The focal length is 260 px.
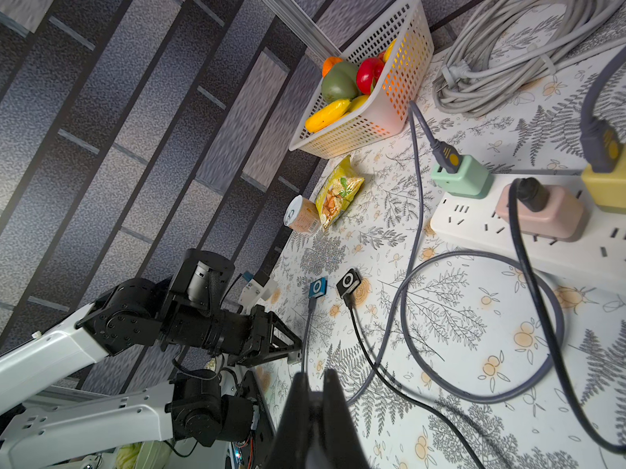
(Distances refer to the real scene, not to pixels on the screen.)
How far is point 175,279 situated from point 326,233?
1.039 feet

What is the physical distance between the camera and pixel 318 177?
799 millimetres

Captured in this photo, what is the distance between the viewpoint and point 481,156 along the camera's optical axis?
1.119 feet

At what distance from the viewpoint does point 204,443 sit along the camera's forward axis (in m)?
0.42

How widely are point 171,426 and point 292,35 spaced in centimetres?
84.4

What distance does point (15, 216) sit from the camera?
1.723 ft

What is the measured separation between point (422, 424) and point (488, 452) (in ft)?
0.19

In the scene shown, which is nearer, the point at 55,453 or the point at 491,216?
the point at 491,216

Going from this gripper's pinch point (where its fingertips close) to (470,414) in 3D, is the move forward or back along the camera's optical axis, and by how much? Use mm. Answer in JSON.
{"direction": "forward", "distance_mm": 139}

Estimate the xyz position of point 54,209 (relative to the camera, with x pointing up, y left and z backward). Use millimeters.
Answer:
(49, 544, -549)

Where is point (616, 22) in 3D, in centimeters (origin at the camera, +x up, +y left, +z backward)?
(20.8, -31.8, -27.8)

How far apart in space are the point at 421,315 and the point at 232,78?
0.66 meters

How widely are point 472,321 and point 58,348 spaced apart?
0.47 m

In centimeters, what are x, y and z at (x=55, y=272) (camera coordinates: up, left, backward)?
(-7.8, 56.1, -56.8)

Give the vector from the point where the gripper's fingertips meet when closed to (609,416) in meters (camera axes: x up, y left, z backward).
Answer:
(-0.062, -0.196, -0.079)

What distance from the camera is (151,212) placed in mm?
627

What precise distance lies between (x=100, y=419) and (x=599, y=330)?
22.25 inches

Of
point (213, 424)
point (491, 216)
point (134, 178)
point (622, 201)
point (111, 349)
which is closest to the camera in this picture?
point (622, 201)

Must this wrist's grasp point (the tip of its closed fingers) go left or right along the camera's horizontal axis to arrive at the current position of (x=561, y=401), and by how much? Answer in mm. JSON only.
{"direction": "right", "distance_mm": 183}

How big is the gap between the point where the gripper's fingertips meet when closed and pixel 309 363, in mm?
373

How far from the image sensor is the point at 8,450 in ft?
1.05

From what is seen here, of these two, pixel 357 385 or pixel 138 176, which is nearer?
pixel 357 385

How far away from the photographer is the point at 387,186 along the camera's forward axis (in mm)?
471

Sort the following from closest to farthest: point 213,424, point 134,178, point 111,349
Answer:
point 111,349 → point 213,424 → point 134,178

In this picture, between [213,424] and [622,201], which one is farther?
[213,424]

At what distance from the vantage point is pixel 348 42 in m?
0.69

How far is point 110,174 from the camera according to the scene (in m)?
0.58
